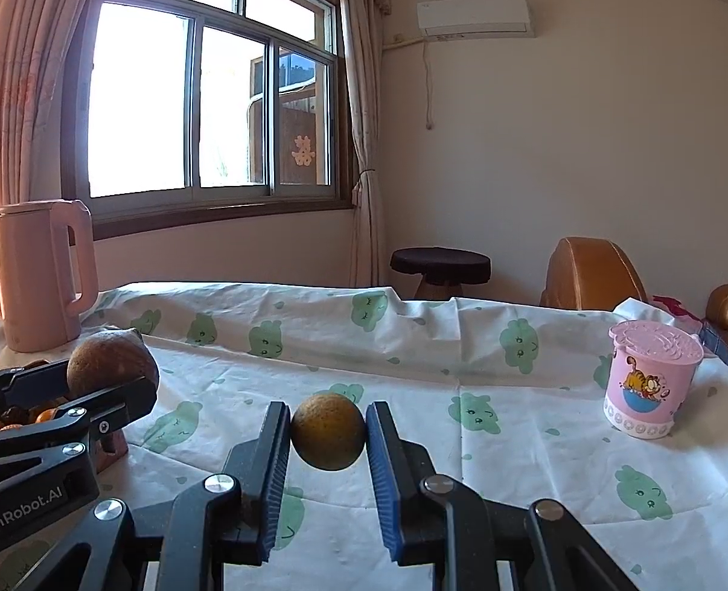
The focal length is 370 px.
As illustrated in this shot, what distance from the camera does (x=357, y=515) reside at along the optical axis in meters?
0.194

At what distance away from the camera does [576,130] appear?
1902 mm

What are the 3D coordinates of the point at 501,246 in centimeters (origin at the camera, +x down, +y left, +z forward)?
(-32.7, -91.0, 232.2)

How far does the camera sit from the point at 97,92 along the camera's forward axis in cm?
96.4

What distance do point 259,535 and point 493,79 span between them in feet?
8.755

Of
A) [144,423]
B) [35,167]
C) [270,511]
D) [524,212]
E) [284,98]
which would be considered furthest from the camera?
[524,212]

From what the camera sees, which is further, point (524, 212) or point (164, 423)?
point (524, 212)

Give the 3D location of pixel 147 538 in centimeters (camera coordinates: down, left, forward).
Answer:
(5.0, 4.3, 5.4)

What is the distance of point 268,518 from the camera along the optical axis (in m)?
0.069

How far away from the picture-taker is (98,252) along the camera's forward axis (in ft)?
3.427

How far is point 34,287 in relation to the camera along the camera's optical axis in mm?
363

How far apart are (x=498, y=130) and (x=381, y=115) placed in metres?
0.853

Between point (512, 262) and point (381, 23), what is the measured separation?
1.983m

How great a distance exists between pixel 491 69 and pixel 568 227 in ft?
3.773

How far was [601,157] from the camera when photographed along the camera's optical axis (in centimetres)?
186.6

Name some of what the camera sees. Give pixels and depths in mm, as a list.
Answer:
- small yellow-brown round fruit (328, 431): 108 mm

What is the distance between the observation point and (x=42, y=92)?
0.658 meters

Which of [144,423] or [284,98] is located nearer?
[144,423]
